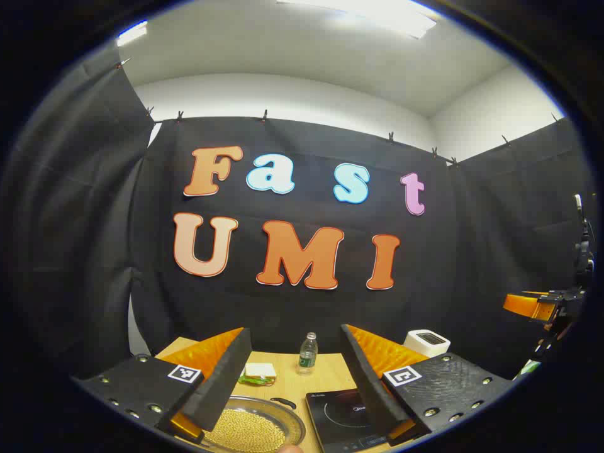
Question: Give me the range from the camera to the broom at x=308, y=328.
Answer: Broom not found.

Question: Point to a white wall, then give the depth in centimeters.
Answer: x=282, y=94, 126.1 cm

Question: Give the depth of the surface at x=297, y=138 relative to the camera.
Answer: About 87.0 cm.

